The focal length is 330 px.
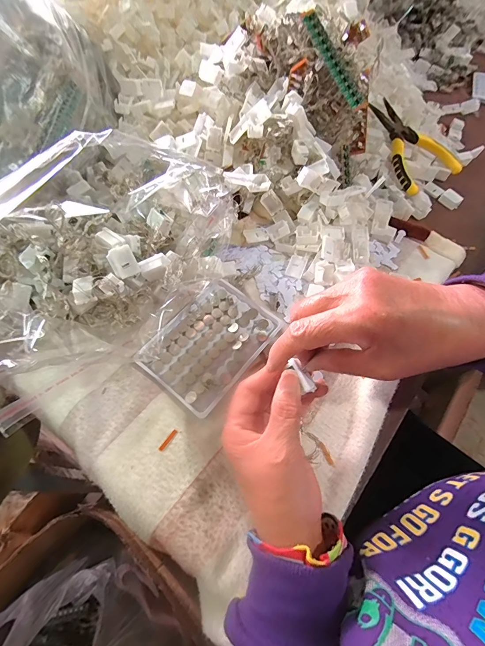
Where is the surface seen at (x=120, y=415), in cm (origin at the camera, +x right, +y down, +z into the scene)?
(-11.3, 8.5, 31.0)

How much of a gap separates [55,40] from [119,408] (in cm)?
38.1

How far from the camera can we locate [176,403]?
12.59 inches

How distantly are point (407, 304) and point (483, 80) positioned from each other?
0.720 m

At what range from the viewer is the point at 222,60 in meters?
0.400

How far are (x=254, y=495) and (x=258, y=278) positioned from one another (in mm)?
234

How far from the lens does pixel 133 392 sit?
31.8 cm

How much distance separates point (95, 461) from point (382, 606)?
9.33 inches

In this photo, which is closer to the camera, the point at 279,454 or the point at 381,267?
the point at 279,454

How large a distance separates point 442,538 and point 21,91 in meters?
0.531

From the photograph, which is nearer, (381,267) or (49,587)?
(381,267)

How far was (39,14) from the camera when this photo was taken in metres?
0.353

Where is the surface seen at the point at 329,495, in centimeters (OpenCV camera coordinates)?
(7.4, 14.7, 28.5)

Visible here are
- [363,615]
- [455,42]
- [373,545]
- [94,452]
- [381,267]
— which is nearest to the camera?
[363,615]

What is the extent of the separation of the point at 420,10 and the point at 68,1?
2.040 ft

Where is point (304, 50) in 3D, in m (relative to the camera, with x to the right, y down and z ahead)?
(0.071, -0.313, 0.384)

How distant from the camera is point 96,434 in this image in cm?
30.3

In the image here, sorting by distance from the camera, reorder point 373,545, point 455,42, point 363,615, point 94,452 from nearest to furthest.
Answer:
point 363,615
point 373,545
point 94,452
point 455,42

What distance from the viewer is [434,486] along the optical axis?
0.284 meters

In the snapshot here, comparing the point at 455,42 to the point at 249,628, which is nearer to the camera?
the point at 249,628

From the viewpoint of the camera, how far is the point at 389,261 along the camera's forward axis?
41.0 cm

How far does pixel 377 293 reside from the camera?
195 millimetres

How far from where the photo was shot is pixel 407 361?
0.668 feet
